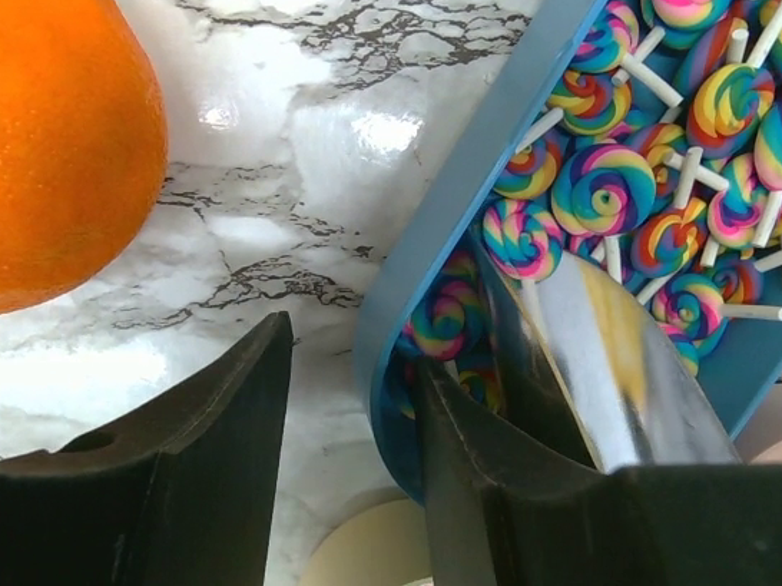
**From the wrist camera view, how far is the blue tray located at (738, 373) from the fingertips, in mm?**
117 millimetres

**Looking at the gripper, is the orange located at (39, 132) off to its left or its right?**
left

